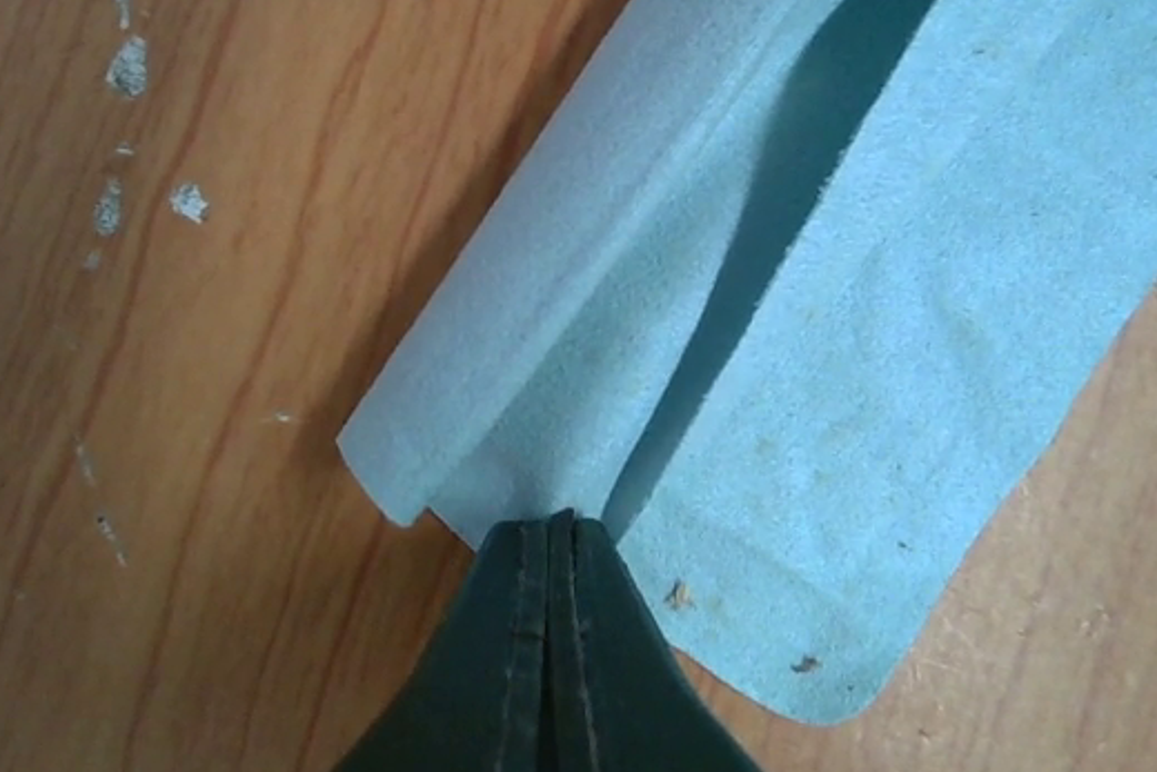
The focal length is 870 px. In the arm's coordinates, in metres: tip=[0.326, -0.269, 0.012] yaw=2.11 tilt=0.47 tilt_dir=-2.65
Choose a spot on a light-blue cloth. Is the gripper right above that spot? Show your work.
Light-blue cloth: pixel (813, 261)
Spot straight below the gripper: (543, 577)
Gap right in the picture ≈ 0.029 m
Gap up in the picture ≈ 0.034 m
Picture right, in the arm's axes = (cos(yaw), sin(yaw)) = (cos(2.11), sin(2.11)) = (-0.513, 0.858)
Picture up, in the arm's axes = (-sin(yaw), cos(yaw)) = (-0.858, -0.513)
Move = gap right × picture right + gap up × picture up = 0.029 × (-0.513, 0.858) + 0.034 × (-0.858, -0.513) = (-0.044, 0.007) m
Target = tip + move = (0.326, -0.269) + (-0.044, 0.007) = (0.282, -0.262) m
Length of the move = √((-0.044)² + 0.007²) = 0.045 m
Lined up (within 0.02 m)? 0.045 ≥ 0.02, so no
